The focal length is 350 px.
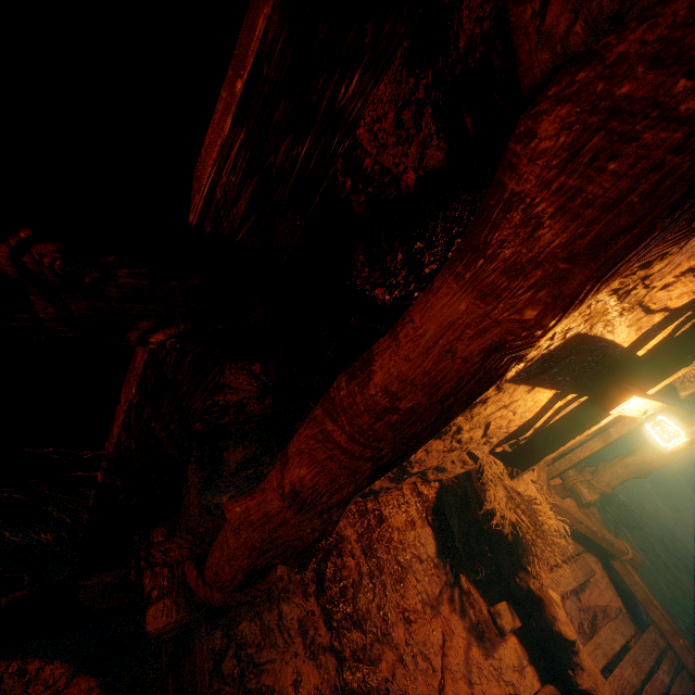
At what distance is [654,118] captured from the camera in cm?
63

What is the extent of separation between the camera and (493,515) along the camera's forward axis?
412 centimetres

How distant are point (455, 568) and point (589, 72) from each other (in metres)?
4.70

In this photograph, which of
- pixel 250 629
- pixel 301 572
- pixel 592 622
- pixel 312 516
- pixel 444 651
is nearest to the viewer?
pixel 312 516

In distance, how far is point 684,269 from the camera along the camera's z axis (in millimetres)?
2799

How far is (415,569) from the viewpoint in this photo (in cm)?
379

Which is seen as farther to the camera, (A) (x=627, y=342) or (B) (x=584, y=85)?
(A) (x=627, y=342)

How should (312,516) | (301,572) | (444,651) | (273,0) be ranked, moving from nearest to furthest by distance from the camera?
1. (273,0)
2. (312,516)
3. (301,572)
4. (444,651)

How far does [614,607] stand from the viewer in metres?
5.16

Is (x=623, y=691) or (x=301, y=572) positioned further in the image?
(x=623, y=691)

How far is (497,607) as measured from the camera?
3688 mm

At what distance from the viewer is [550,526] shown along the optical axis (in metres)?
3.76

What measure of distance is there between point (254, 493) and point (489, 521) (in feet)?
12.1

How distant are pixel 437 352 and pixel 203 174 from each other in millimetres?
731

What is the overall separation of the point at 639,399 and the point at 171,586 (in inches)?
161

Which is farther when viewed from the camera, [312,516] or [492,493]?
[492,493]

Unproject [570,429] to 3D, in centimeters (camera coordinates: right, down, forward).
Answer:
(257, 94, 400)

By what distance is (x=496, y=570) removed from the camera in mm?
4254

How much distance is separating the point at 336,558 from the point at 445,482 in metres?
1.84

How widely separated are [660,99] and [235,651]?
352cm

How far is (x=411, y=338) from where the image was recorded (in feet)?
3.20

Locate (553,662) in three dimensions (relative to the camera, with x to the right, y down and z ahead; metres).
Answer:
(2.09, 3.20, 3.52)

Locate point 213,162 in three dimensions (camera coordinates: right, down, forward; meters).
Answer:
(-0.31, -0.43, 0.80)
